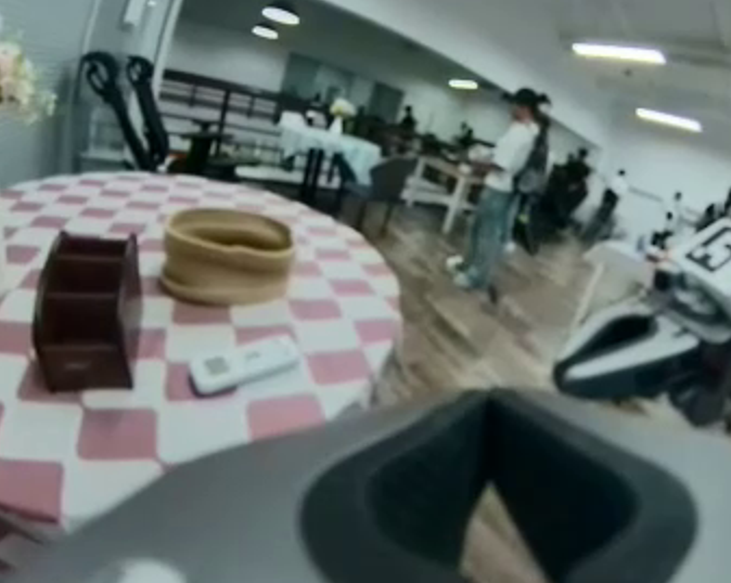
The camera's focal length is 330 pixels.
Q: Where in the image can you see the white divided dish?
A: The camera can't see the white divided dish from here.
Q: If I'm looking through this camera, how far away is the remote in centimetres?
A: 42cm
